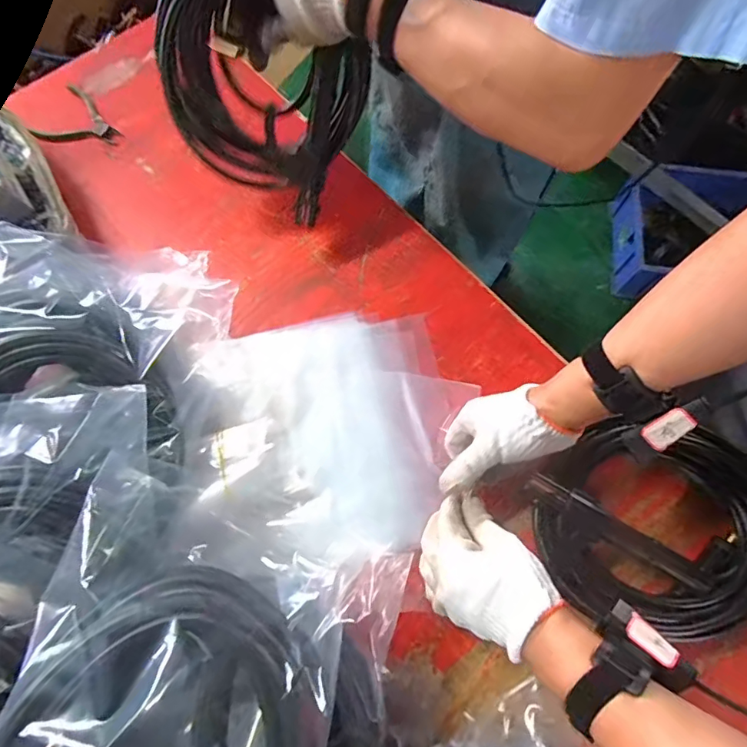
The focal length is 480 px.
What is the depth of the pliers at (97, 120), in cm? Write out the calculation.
Opposite edges: (66, 86), (121, 136)
True size across the line of sight ≈ 10.4 cm
Size in the image = √((121 − 66)² + (136 − 86)²) = 74 px
Depth = focal length × true size / size in the image = 480 × 10.4 / 74 = 67.5 cm
